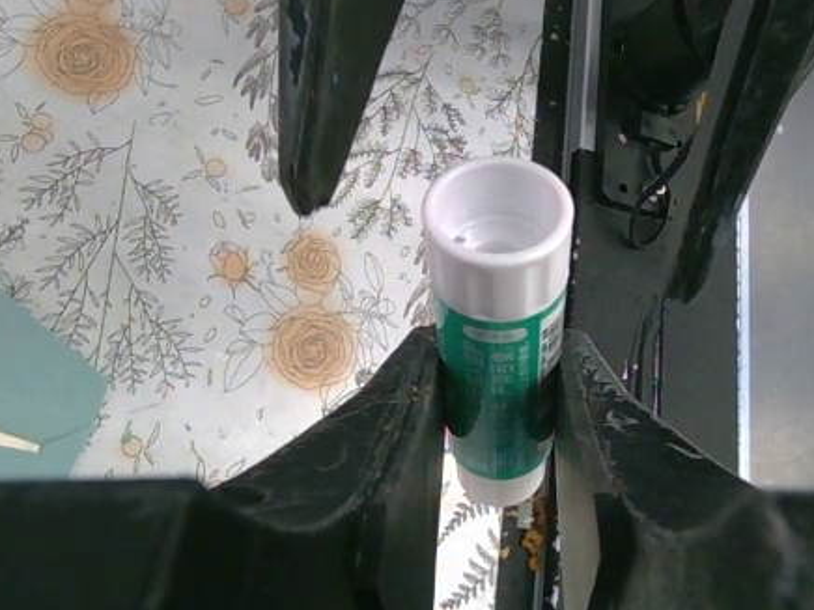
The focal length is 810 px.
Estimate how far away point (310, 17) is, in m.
0.112
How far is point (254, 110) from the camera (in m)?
0.401
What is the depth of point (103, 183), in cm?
36.1
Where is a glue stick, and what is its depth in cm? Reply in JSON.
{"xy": [499, 202], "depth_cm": 10.6}
